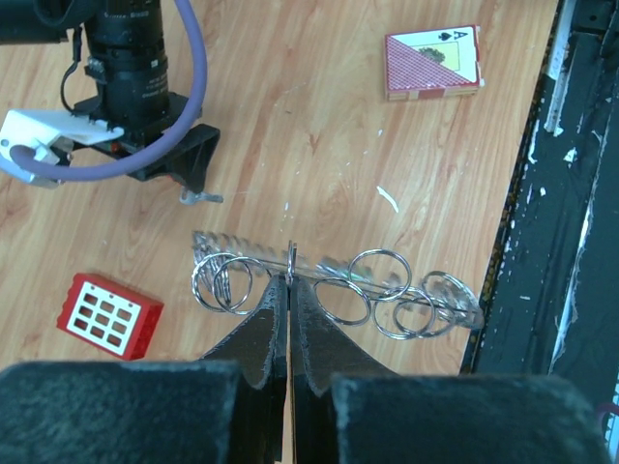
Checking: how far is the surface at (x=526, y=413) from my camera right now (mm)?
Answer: 32mm
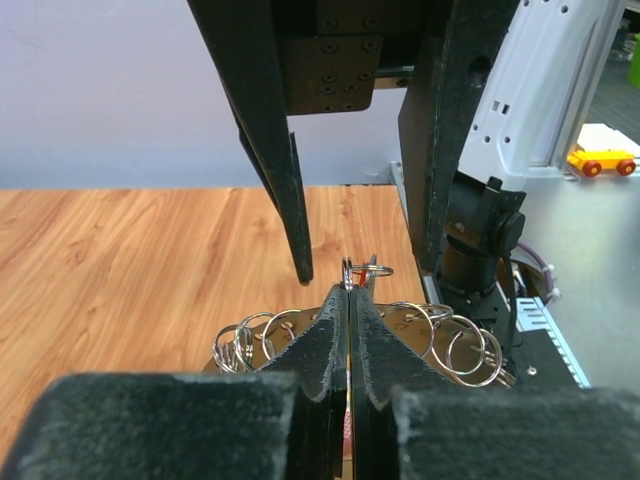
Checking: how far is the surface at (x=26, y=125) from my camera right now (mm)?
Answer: 715mm
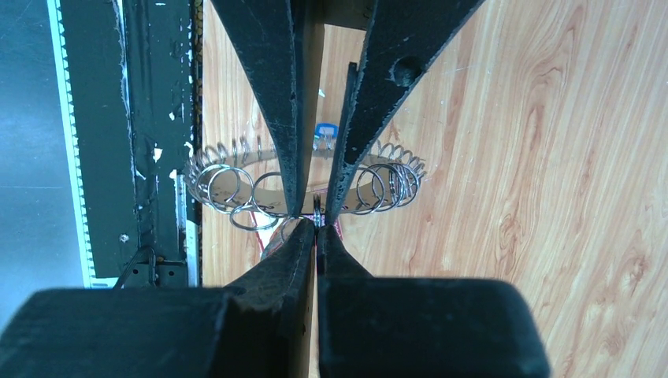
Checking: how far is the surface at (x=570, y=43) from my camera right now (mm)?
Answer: 353mm
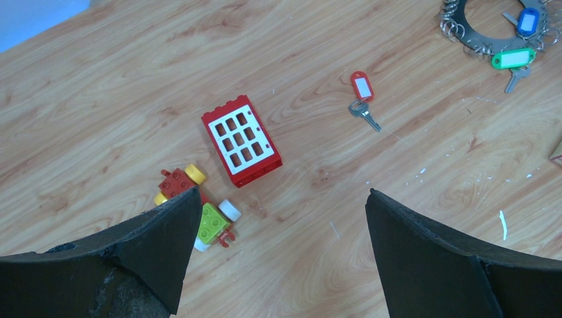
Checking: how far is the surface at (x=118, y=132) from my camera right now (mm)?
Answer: 391mm
